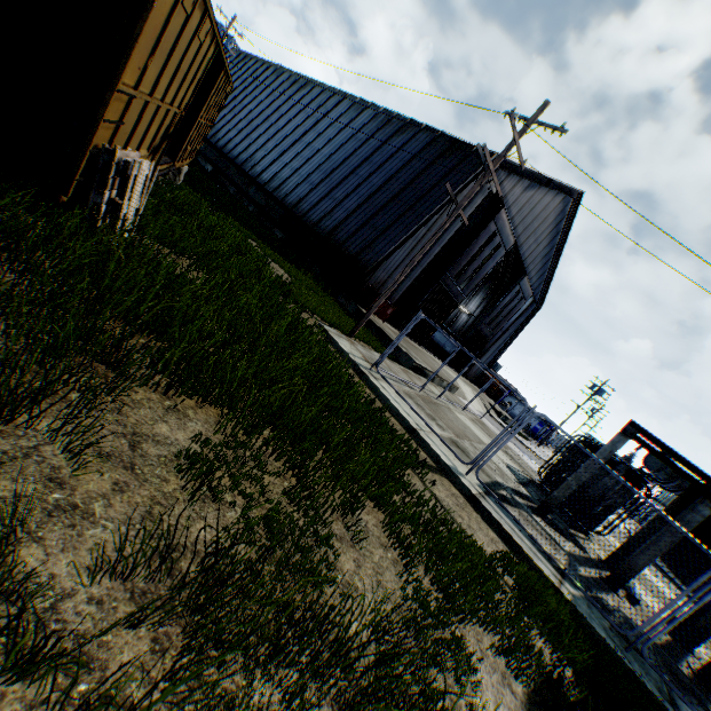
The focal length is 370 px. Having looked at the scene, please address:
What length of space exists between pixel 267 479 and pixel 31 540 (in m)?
1.94

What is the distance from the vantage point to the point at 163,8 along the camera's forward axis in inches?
167

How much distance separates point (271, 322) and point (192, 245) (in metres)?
2.66

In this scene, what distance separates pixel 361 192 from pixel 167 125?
16.4 metres

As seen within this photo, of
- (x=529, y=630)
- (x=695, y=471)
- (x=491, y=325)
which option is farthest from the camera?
(x=491, y=325)

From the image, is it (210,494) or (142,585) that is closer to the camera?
(142,585)

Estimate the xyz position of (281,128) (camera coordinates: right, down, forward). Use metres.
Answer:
(-5.98, -18.20, 29.24)

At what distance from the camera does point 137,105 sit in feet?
17.2

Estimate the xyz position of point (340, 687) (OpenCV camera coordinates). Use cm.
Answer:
(-9, 208, 231)

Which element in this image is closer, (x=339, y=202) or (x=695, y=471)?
(x=695, y=471)

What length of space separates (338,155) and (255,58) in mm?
22058

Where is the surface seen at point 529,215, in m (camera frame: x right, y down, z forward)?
(12.57, -10.09, 26.49)

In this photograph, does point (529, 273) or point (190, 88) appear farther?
point (529, 273)

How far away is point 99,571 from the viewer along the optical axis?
6.27ft

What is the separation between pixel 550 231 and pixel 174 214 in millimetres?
30180

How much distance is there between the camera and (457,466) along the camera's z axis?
8547 millimetres

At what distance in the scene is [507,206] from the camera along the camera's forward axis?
24.2 metres

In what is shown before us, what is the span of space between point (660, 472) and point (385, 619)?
13.3 meters

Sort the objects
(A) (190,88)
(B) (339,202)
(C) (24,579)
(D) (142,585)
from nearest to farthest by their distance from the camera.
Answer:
(C) (24,579) < (D) (142,585) < (A) (190,88) < (B) (339,202)

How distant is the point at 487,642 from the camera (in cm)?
400

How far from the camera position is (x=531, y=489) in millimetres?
13441

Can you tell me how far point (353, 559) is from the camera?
3.57 metres

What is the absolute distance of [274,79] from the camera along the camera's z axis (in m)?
33.5
